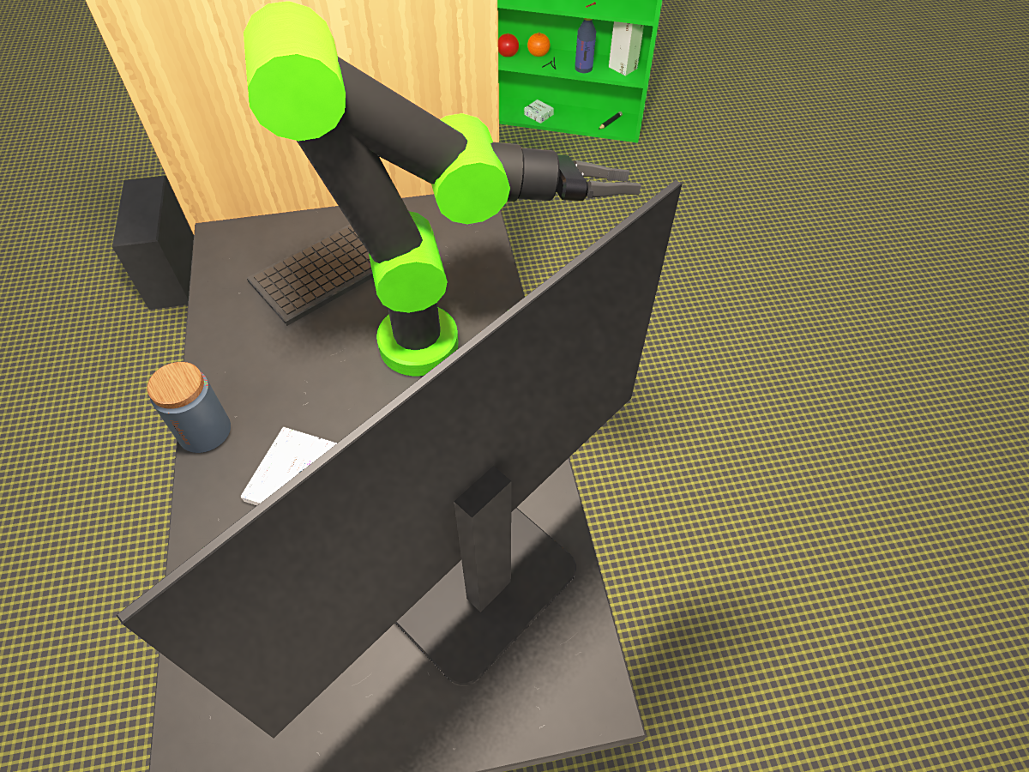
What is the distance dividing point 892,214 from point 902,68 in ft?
3.103

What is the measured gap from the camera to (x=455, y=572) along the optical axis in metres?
0.952

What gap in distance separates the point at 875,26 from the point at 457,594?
3343 mm

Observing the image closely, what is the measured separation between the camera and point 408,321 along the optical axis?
3.544 ft

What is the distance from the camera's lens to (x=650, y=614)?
5.505 feet

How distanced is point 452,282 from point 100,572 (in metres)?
1.159

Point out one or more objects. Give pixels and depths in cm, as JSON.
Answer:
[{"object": "monitor", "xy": [421, 502], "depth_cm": 66.1}, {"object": "keyboard", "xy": [314, 275], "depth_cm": 125.2}]

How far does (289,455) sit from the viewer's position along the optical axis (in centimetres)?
104.8

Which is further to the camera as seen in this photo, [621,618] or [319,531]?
[621,618]

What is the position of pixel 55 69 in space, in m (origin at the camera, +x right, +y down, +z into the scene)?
(-1.849, -1.273, 2.955)

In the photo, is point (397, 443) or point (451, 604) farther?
point (451, 604)

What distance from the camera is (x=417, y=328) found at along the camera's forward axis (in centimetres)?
109.6

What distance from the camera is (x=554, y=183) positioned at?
3.174 ft

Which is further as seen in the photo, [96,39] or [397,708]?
[96,39]

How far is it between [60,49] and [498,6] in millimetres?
1945

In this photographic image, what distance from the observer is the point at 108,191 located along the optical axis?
2.522m

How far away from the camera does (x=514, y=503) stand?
2.818 ft

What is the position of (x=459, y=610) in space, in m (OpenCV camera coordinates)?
(-0.070, 0.282, 0.924)
